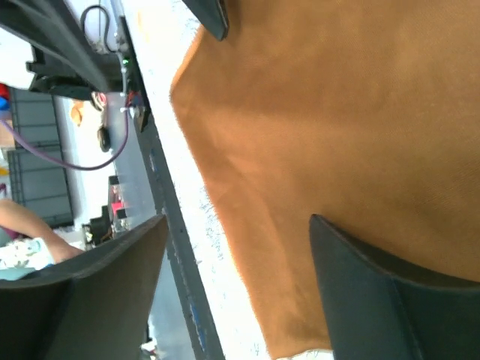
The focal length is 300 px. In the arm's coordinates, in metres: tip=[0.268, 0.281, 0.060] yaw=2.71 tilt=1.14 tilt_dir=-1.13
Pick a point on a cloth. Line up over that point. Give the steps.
Cloth: at (331, 109)
Going straight down, the gripper lands at: (297, 208)
Offset right in the image ≈ 0.020 m
Offset up in the image ≈ 0.054 m
Image right, in the arm's axes = (cos(yaw), sin(yaw)) = (cos(2.71), sin(2.71)) = (-0.908, 0.418)
Image up, in the arm's axes = (-sin(yaw), cos(yaw)) = (-0.418, -0.908)
Move = offset right × image right + offset up × image up = 0.020 × (-0.908, 0.418) + 0.054 × (-0.418, -0.908) = (-0.041, -0.041) m
Target = tip + move = (0.268, 0.281) + (-0.041, -0.041) = (0.227, 0.240) m
Distance to move = √((-0.041)² + (-0.041)²) = 0.058 m
Lined up before the move (within 0.02 m)? 0.058 ≥ 0.02, so no
